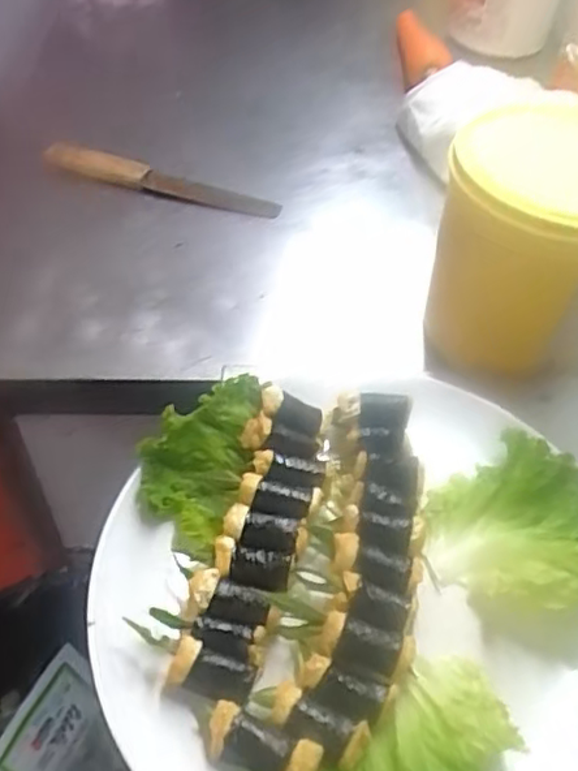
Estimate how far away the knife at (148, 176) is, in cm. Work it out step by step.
Opposite edges: (44, 152), (280, 211)
Physical size across the line of sight ≈ 27.9 cm
Size in the image = √((280 - 44)² + (211 - 152)²) = 243 px
Focal length ≈ 730 px
Depth = focal length · physical size / size in the image = 730 · 27.9 / 243 = 83.8 cm
